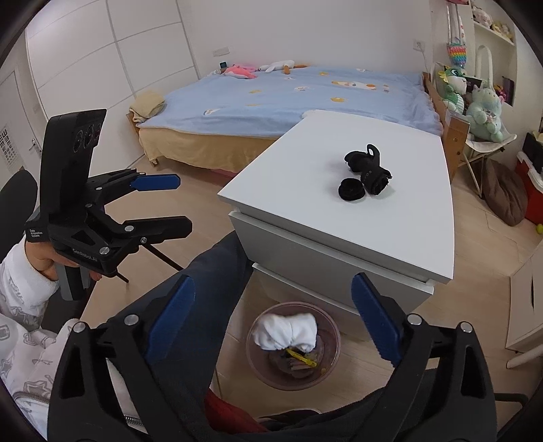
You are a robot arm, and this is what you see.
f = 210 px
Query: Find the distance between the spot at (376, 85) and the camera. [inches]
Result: 37.1 in.
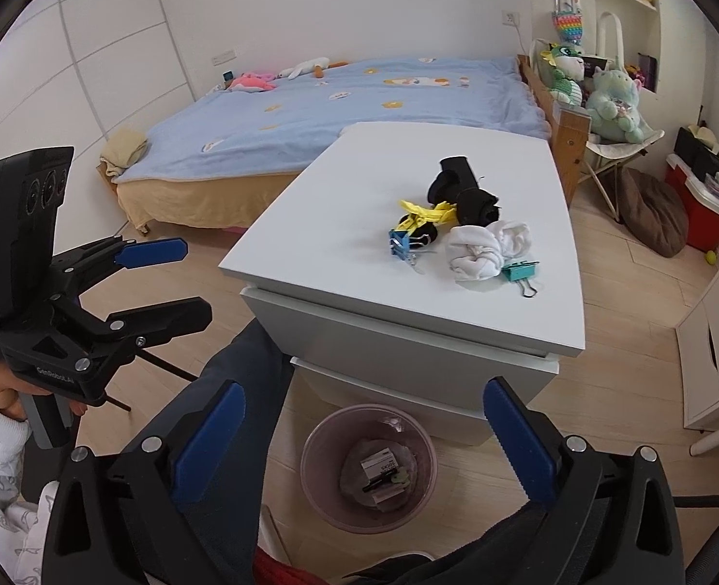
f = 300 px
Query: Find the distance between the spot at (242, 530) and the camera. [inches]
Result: 8.5 in.
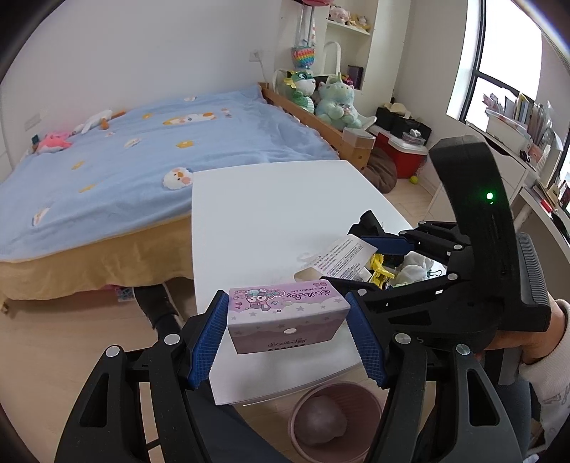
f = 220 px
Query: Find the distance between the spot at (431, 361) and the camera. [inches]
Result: 2.4 in.
